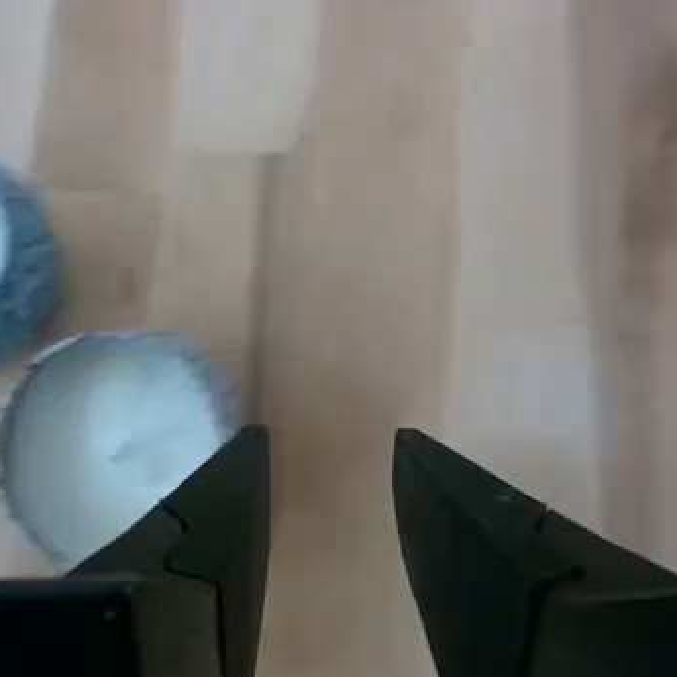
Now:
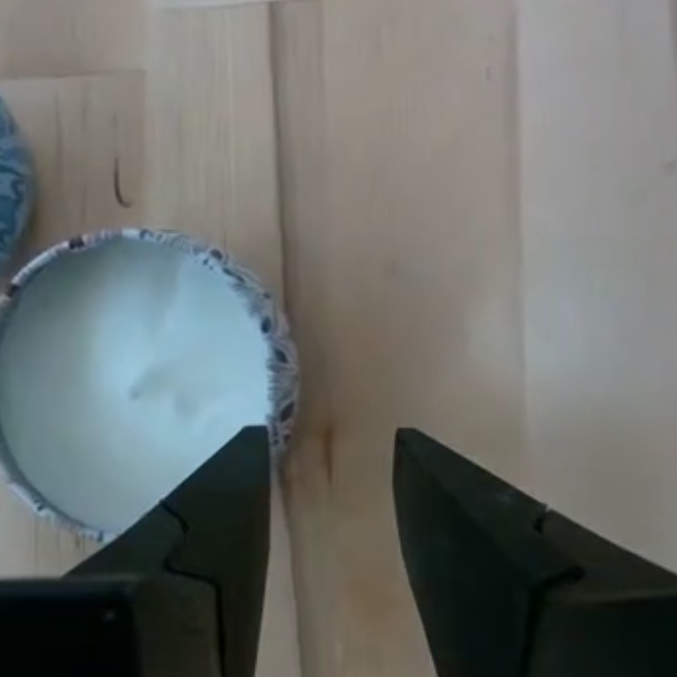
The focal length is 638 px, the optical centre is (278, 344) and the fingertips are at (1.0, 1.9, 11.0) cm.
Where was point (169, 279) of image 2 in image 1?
[153, 374]
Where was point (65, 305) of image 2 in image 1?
[71, 384]
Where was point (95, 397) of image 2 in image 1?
[84, 457]
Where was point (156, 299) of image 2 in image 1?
[141, 387]
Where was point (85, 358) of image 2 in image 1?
[81, 426]
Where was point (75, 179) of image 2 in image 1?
[93, 281]
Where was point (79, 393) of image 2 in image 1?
[72, 453]
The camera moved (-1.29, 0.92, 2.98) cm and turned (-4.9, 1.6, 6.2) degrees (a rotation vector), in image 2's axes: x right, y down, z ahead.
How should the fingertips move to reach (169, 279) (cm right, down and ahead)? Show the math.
In image 1: (153, 374)
Lens distortion: small
Corrected for the turn = (153, 374) rotated by (4.9, -1.6, -6.2) degrees = (136, 334)
Disparity in y = 334 - 279 = 55 px
Pixels from centre = 334 - 344 = -10 px
Depth = (focal length · move down - pixels from centre · move ahead) / disparity = (638 · 0.92 - (-10) · 2.98) / 55 = (586.96 - (-29.8)) / 55 = 616.76 / 55 = 11.2 cm
Right of the camera = (x - centre x) · depth / focal length = (169 - 278) · 11.2 / 638 = -1.9 cm
Down from the camera = (y - centre y) · depth / focal length = (279 - 344) · 11.2 / 638 = -1.1 cm
From the fingertips = (right, down, depth) - fingertips = (-1.9, -1.1, 11.2) - (1.0, 1.9, 11.0) = (-2.9, -3.0, 0.2) cm
If I closed now, would that point be between the fingertips? no
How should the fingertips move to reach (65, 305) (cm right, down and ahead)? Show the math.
In image 1: (71, 384)
Lens distortion: small
Corrected for the turn = (71, 384) rotated by (4.9, -1.6, -6.2) degrees = (54, 353)
Disparity in y = 353 - 305 = 48 px
Pixels from centre = 353 - 344 = 9 px
Depth = (focal length · move down - pixels from centre · move ahead) / disparity = (638 · 0.92 - 9 · 2.98) / 48 = (586.96 - 26.82) / 48 = 560.14 / 48 = 11.7 cm
Right of the camera = (x - centre x) · depth / focal length = (65 - 278) · 11.7 / 638 = -3.9 cm
Down from the camera = (y - centre y) · depth / focal length = (305 - 344) · 11.7 / 638 = -0.7 cm
From the fingertips = (right, down, depth) - fingertips = (-3.9, -0.7, 11.7) - (1.0, 1.9, 11.0) = (-4.9, -2.6, 0.7) cm
If I closed now, would that point be between the fingertips? no
